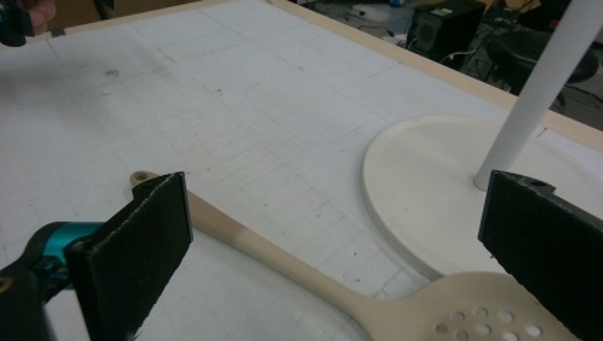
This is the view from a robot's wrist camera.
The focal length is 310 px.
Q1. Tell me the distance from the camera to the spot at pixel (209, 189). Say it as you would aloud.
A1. twenty-seven centimetres

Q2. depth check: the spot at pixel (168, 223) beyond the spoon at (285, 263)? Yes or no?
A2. no

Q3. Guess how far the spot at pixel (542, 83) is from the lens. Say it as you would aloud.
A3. nineteen centimetres

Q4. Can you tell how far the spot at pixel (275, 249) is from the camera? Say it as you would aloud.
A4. twenty-one centimetres

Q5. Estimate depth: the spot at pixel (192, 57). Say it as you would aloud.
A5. forty-five centimetres

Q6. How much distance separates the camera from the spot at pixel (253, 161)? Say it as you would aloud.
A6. twenty-nine centimetres

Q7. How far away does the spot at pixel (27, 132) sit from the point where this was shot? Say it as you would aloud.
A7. thirty-two centimetres

